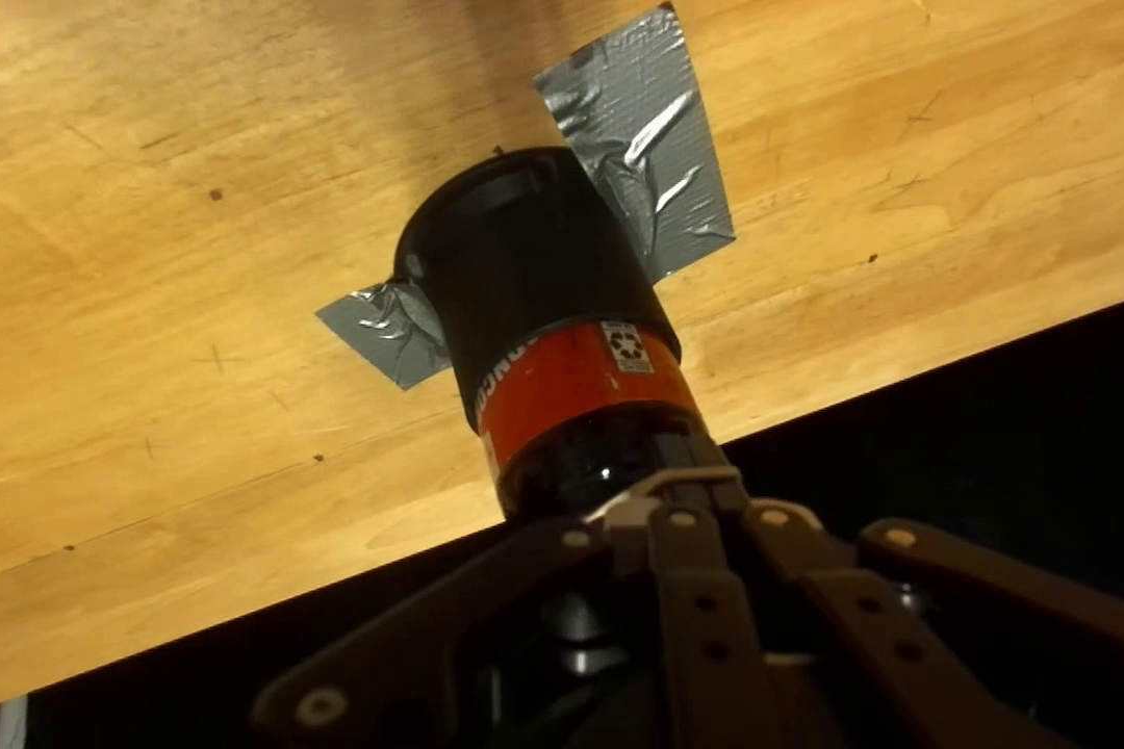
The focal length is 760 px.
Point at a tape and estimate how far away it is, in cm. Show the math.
Pixel: (653, 147)
Opposite edges: (591, 179), (706, 118)
Span in pixels = sqrt((706 - 591)^2 + (179 - 118)^2) = 130 px
Real span ≈ 4.7 cm
Distance from the camera = focal length * real span / span in pixels = 760 * 4.7 / 130 = 27.5 cm
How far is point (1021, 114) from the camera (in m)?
0.324
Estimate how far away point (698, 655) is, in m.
0.087
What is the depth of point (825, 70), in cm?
27.4
